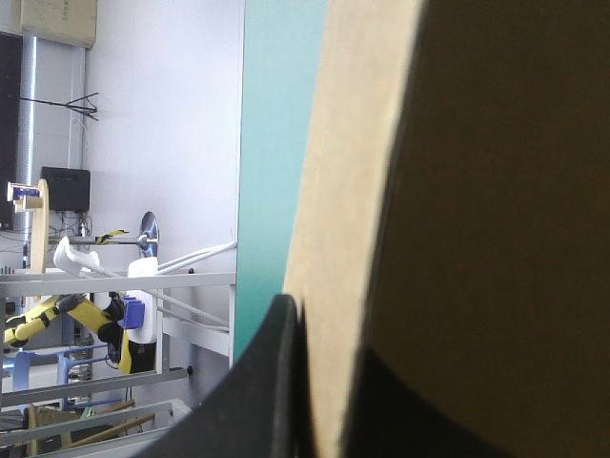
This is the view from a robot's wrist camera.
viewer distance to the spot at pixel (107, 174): 4.107 metres
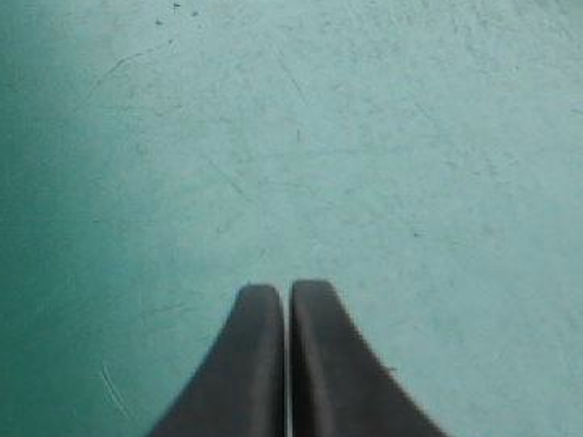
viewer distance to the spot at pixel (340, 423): 0.082 metres
